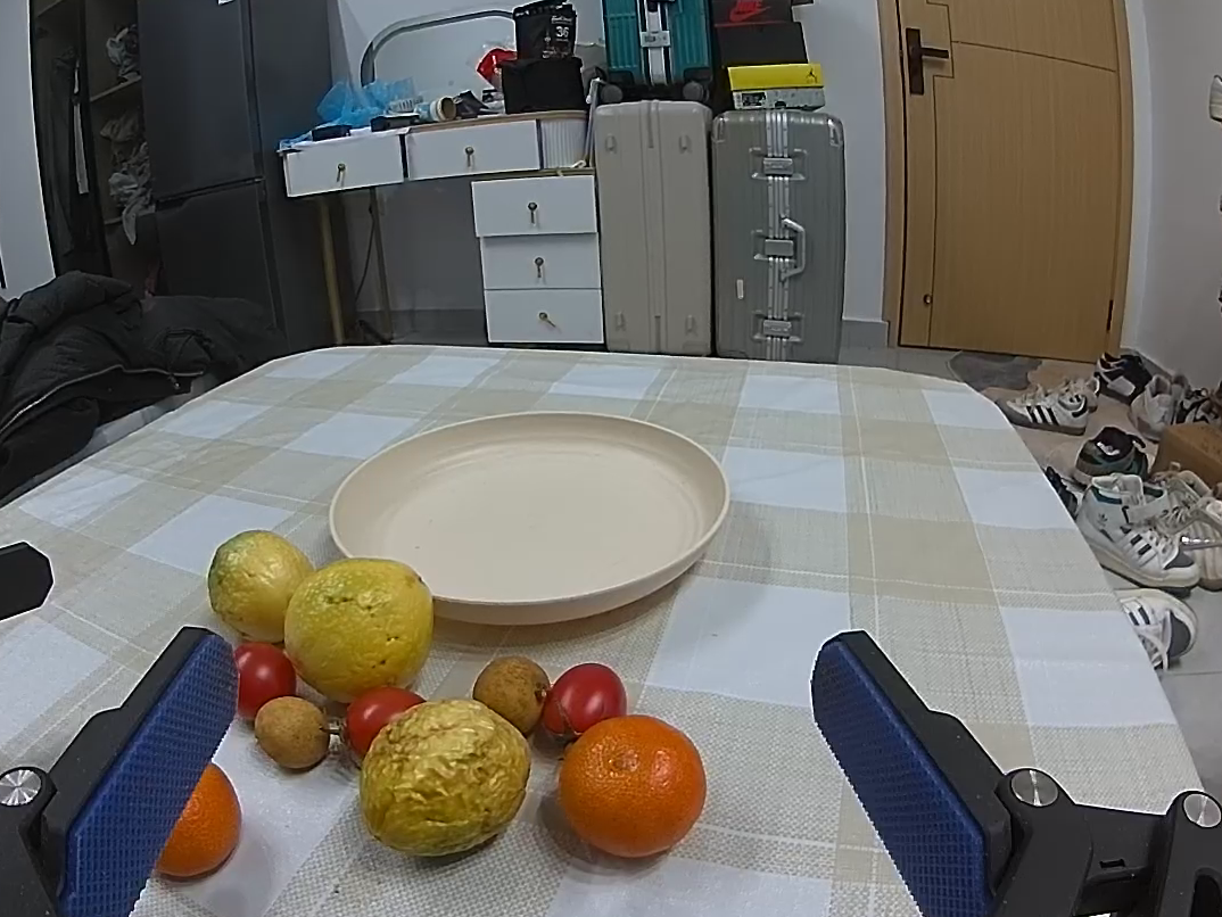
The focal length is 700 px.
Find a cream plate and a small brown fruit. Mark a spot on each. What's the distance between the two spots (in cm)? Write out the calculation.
Cream plate: at (527, 519), depth: about 37.7 cm
Small brown fruit: at (514, 683), depth: about 23.0 cm
Offset across the image: about 4.2 cm
Depth offset = 37.7 - 23.0 = 14.7 cm
Distance = sqrt(offset across the image^2 + depth offset^2) = sqrt(4.2^2 + 14.7^2) = 15.3 cm
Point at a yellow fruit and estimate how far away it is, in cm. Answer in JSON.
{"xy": [445, 775], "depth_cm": 17.5}
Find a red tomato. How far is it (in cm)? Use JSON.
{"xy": [591, 693], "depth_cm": 22.7}
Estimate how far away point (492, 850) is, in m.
0.190
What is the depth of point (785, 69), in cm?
200.6
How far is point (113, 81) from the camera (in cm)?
268.2
